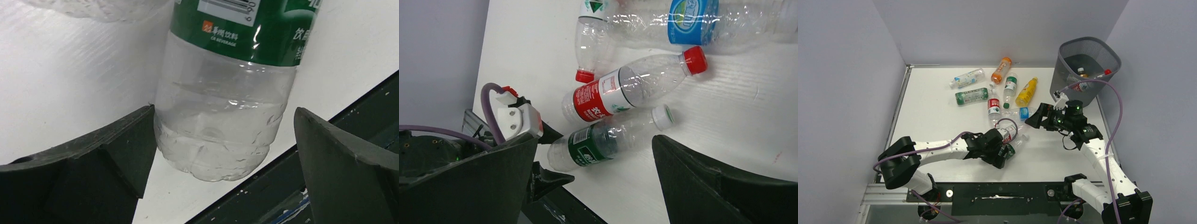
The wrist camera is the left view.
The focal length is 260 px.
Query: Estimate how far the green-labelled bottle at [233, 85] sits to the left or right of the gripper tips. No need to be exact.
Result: 5 mm to the right
